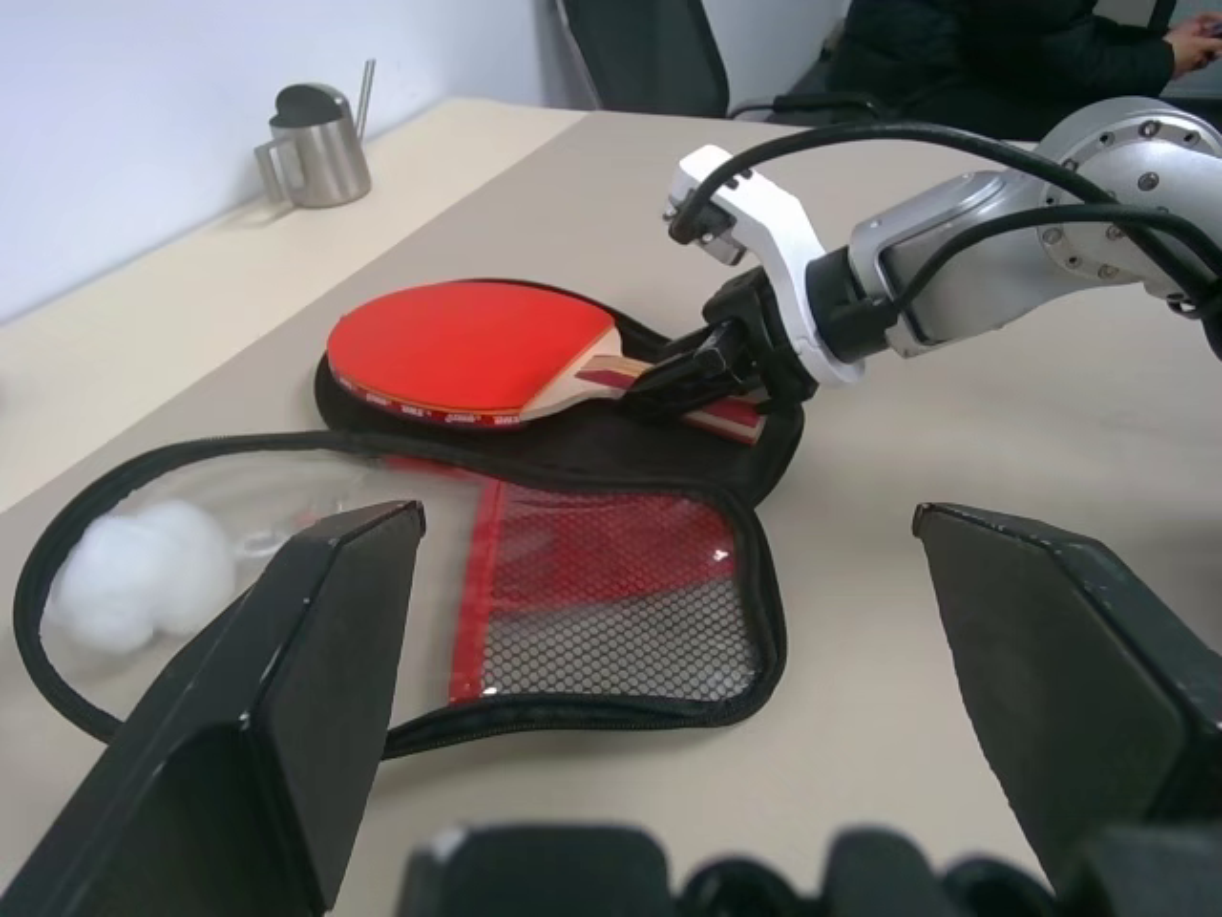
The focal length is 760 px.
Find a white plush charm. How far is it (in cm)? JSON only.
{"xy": [149, 572], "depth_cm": 28.2}
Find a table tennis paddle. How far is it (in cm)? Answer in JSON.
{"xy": [485, 354], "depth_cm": 40.2}
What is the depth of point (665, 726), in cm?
25.6
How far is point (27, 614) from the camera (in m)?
0.25
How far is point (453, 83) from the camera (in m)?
0.86
